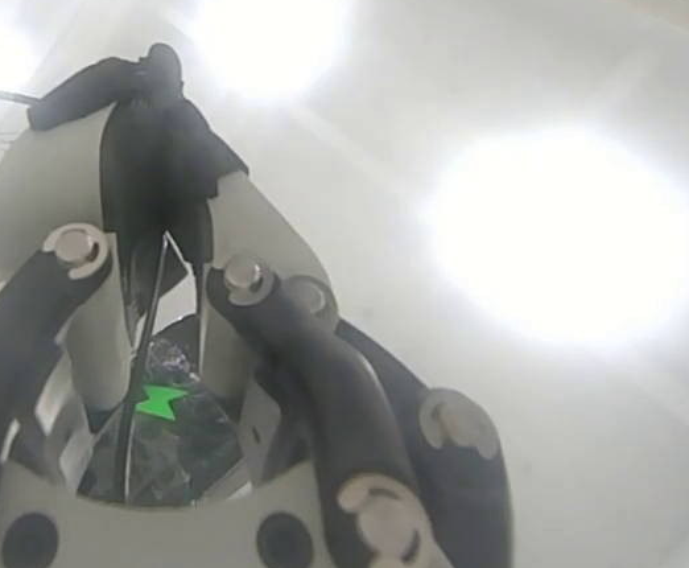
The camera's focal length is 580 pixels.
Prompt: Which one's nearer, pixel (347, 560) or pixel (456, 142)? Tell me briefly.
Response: It's pixel (347, 560).

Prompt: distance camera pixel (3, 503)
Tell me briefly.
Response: The depth is 0.07m.

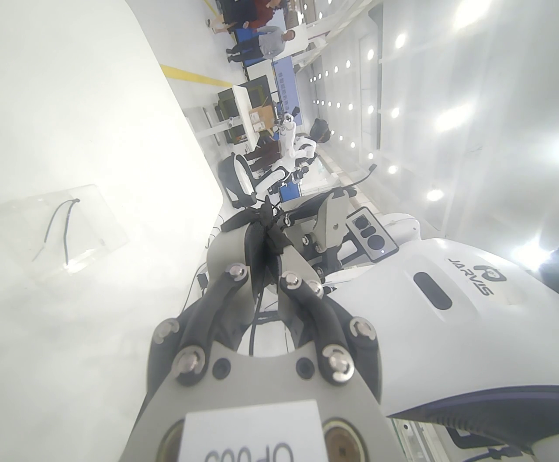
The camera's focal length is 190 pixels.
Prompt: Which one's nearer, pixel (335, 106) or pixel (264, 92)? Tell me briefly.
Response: It's pixel (264, 92).

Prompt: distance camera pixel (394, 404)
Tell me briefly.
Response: The depth is 0.29m.

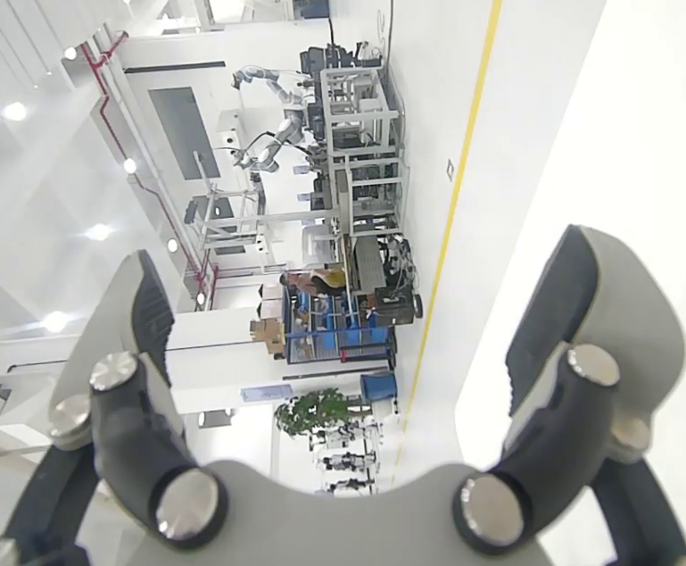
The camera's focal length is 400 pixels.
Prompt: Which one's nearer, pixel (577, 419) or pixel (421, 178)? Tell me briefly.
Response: It's pixel (577, 419).

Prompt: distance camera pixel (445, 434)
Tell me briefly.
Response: The depth is 3.74m.

